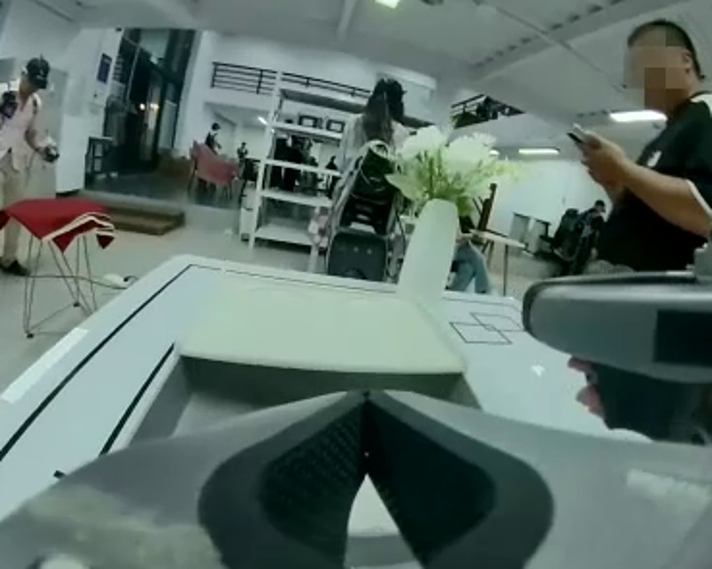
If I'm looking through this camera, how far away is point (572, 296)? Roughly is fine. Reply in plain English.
From the lens, point (572, 296) is about 9 centimetres away.
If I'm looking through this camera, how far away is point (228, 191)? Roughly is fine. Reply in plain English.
From the lens, point (228, 191) is about 365 centimetres away.
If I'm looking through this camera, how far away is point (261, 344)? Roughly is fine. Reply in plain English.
From the lens, point (261, 344) is about 22 centimetres away.
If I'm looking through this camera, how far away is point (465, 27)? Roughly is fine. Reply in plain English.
From the lens, point (465, 27) is about 209 centimetres away.
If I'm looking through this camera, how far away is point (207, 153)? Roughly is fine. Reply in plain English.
From the lens, point (207, 153) is about 341 centimetres away.
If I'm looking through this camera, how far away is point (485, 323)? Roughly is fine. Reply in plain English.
From the lens, point (485, 323) is about 51 centimetres away.
